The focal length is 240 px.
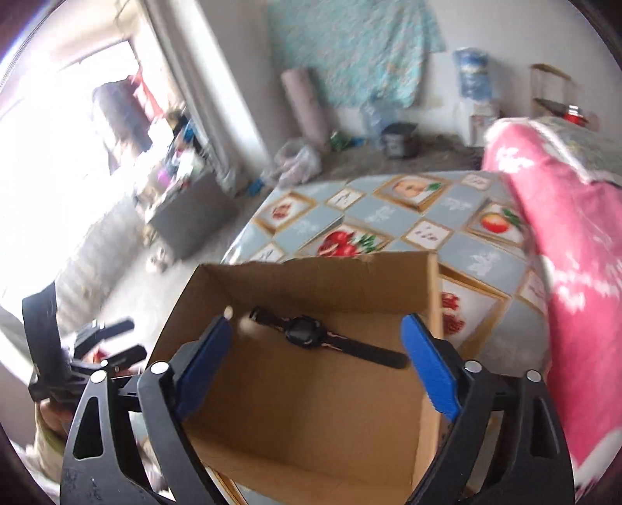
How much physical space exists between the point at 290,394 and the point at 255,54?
2.11 m

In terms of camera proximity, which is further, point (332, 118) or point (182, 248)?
point (332, 118)

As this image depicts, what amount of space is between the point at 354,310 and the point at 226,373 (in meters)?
0.20

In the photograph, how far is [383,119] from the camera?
1528mm

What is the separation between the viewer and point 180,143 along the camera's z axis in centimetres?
162.7

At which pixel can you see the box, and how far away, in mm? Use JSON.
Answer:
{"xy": [311, 283], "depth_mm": 273}

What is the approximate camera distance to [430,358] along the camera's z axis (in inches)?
3.13

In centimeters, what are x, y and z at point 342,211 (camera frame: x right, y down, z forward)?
(4.7, -8.5, 45.7)

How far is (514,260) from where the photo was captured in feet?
0.82

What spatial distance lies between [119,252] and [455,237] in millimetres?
2659

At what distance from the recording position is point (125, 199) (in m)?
1.78

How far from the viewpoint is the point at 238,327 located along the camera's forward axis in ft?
1.10

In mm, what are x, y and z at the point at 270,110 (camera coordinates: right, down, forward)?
(-374, -1151, 1616)

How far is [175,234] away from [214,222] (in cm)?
29.3

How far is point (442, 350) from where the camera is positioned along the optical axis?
0.08 metres

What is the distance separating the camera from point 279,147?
5.771 ft

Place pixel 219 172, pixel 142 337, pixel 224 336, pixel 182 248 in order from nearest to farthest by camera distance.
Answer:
pixel 224 336 → pixel 142 337 → pixel 182 248 → pixel 219 172

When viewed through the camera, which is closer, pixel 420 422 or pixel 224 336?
pixel 224 336
